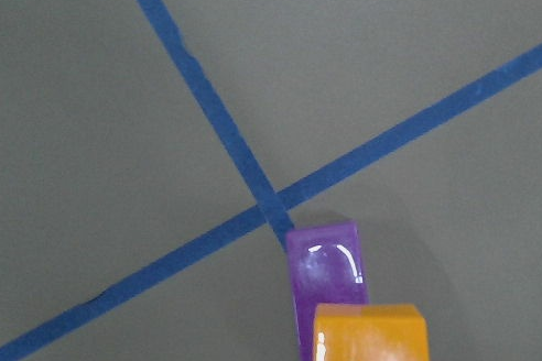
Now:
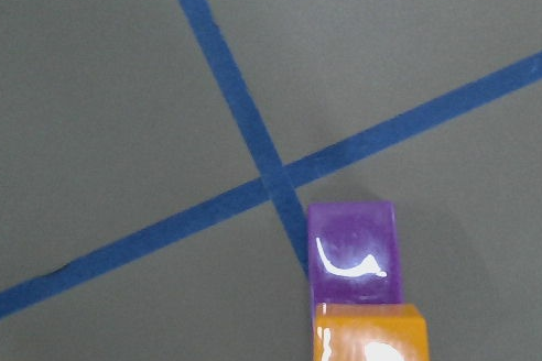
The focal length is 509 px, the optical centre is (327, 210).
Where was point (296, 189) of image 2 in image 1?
[288, 211]
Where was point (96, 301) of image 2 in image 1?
[130, 320]
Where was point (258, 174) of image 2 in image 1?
[255, 202]
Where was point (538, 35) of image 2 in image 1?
[479, 63]
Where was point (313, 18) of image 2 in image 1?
[288, 66]
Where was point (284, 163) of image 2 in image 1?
[276, 190]
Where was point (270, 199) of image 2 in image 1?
[267, 222]
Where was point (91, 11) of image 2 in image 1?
[102, 78]
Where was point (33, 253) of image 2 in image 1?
[74, 285]
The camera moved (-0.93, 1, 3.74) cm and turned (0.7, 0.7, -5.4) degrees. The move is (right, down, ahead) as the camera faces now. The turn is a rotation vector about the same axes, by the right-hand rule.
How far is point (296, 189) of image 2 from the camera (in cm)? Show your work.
In image 1: (288, 211)
Lens distortion: small
Without the rotation = (288, 211) rotated by (-0.7, -0.7, 5.4) degrees = (282, 213)
Shift in y = 213 - 189 = 24 px
Pixels from centre = 213 - 210 = 3 px
Depth = (focal length * move down - pixels from centre * move ahead) / shift = (509 * 1 - 3 * 3.74) / 24 = (509 - 11.22) / 24 = 497.78 / 24 = 20.7 cm
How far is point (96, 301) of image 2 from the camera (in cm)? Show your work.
In image 1: (130, 320)
Lens distortion: small
Without the rotation = (130, 320) rotated by (-0.7, -0.7, 5.4) degrees = (112, 308)
Shift in x = 112 - 96 = 16 px
Pixels from centre = 112 - 327 = -215 px
Depth = (focal length * move right - pixels from centre * move ahead) / shift = (509 * (-0.93) - (-215) * 3.74) / 16 = (-473.37 - (-804.1)) / 16 = 330.73 / 16 = 20.7 cm
